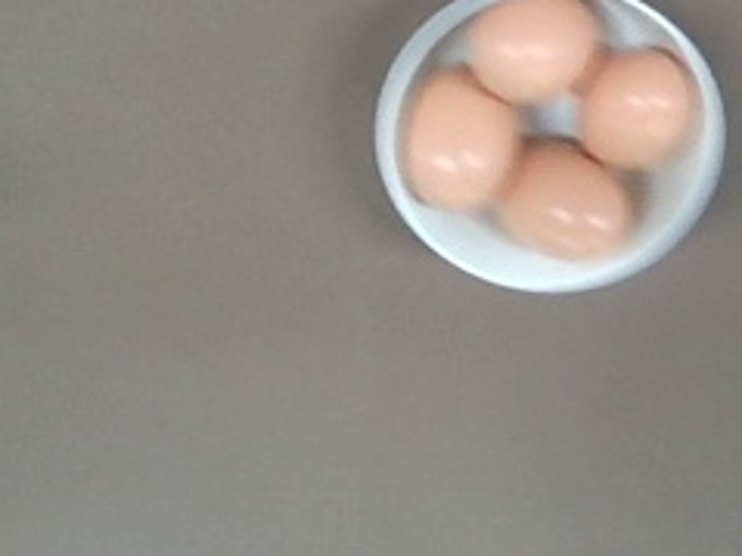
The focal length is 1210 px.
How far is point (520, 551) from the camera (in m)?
0.559
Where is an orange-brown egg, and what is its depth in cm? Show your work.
Pixel: (457, 138)
Endpoints: (429, 199), (483, 91)
Size in pixels = √((483 − 429)² + (199 − 91)²) = 121 px
Actual size ≈ 4.3 cm
Distance = focal length × actual size / size in pixels = 1210 × 4.3 / 121 = 43.0 cm
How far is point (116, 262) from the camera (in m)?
0.495
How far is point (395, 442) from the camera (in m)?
0.533
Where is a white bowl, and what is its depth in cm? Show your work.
Pixel: (672, 194)
Endpoints: (377, 135), (724, 135)
Size in pixels = 724 − 377 = 347 px
Actual size ≈ 12.4 cm
Distance = focal length × actual size / size in pixels = 1210 × 12.4 / 347 = 43.2 cm
